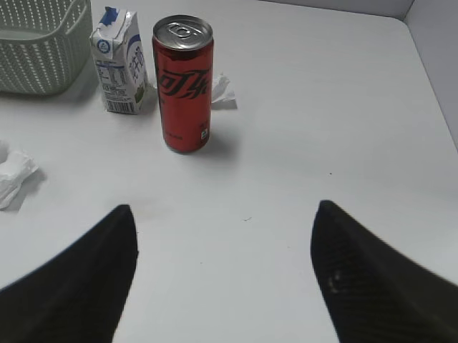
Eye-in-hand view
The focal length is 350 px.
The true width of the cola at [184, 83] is 2 inches.
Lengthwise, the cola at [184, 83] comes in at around 6 inches.
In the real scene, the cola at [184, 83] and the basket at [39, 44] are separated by 7 inches, point to point.
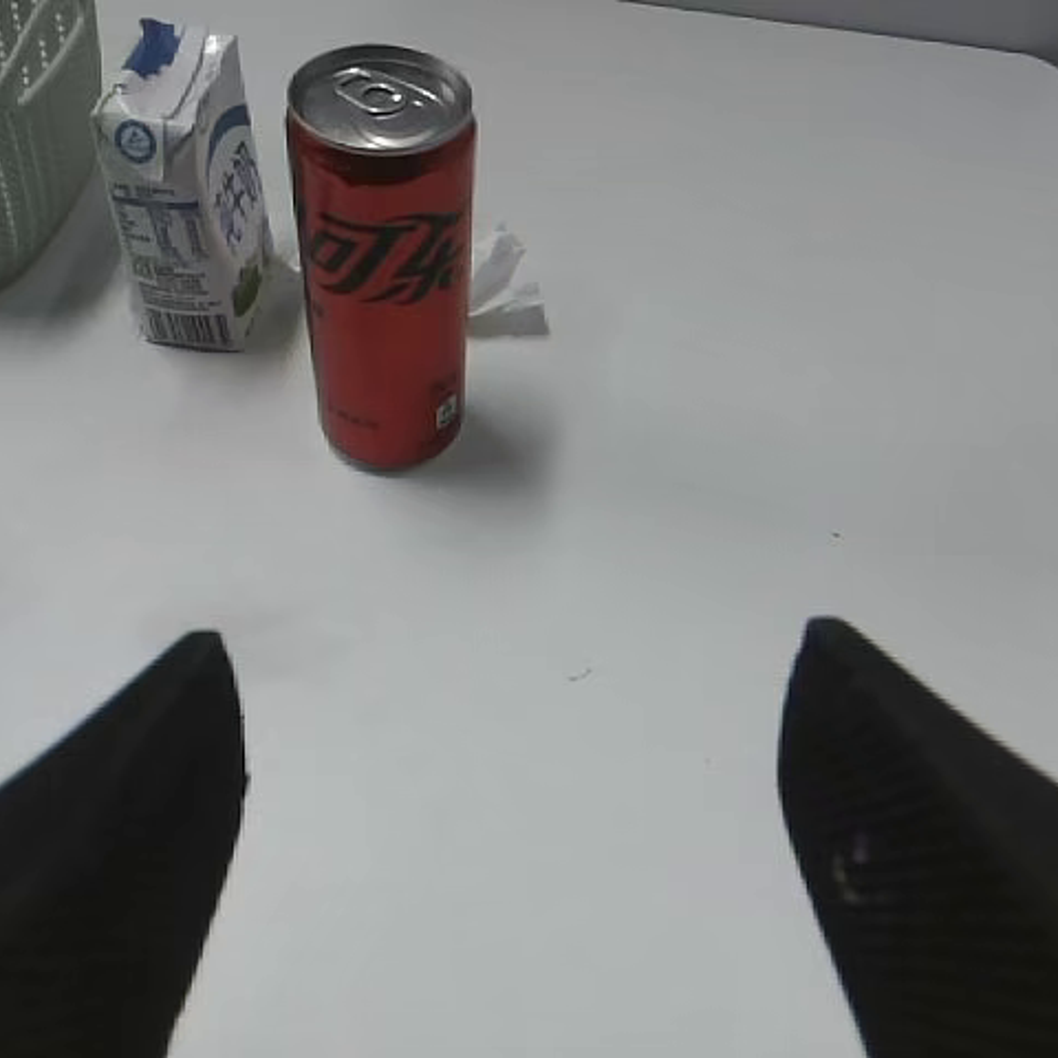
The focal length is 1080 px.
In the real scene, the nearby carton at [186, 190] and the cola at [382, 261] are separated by 4 inches, point to point.
